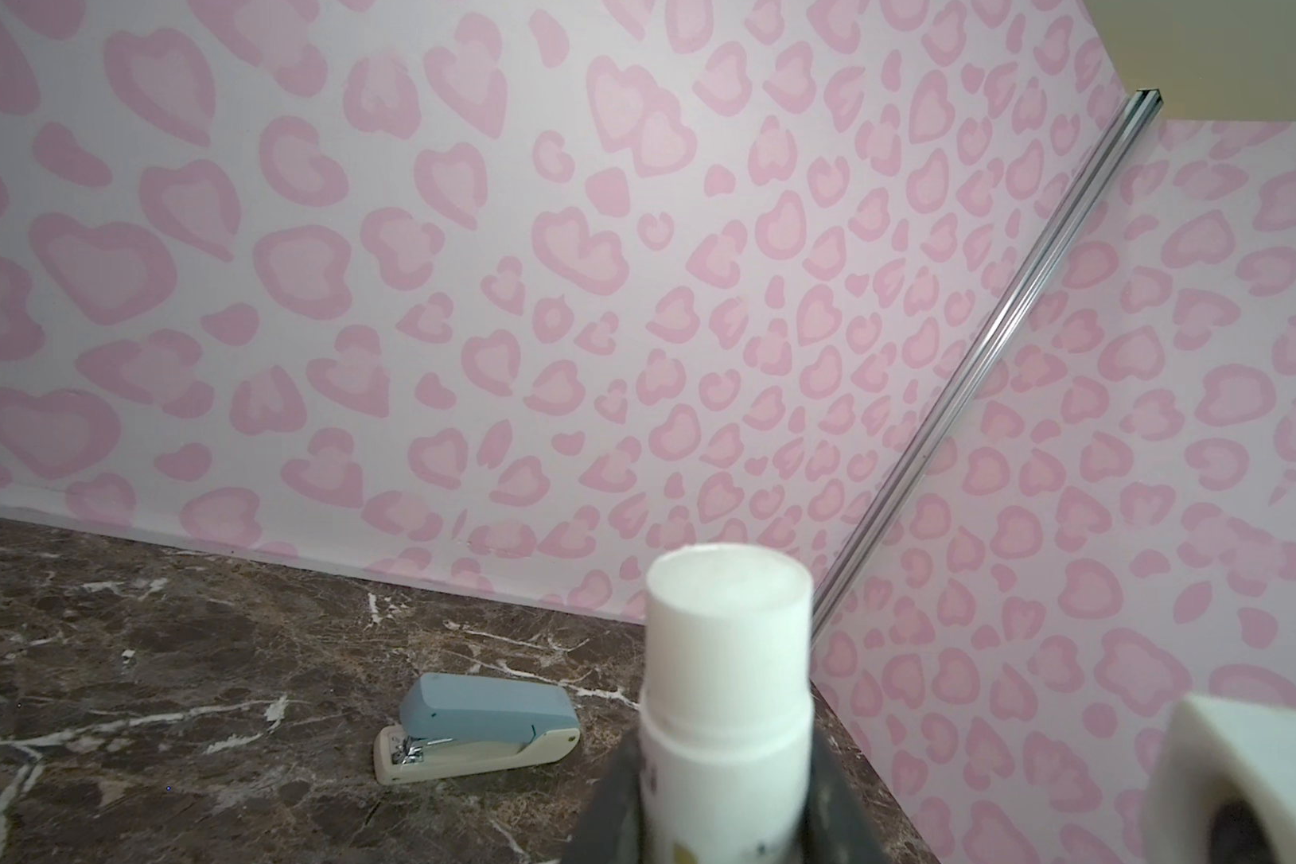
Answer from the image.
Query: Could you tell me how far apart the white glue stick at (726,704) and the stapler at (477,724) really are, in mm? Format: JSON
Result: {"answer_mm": 416}
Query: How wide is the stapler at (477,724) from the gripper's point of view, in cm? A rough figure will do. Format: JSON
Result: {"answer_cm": 8}
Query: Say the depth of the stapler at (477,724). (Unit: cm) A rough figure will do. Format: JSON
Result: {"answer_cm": 40}
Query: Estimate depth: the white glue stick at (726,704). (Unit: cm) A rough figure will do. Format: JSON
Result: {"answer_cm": 7}
